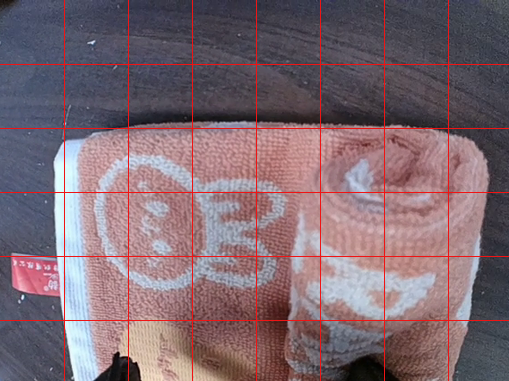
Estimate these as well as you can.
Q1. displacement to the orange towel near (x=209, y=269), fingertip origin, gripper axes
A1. The three-part move needed to put the fingertips on the orange towel near (x=209, y=269) is 0 inches left, 1 inch up and 1 inch forward.

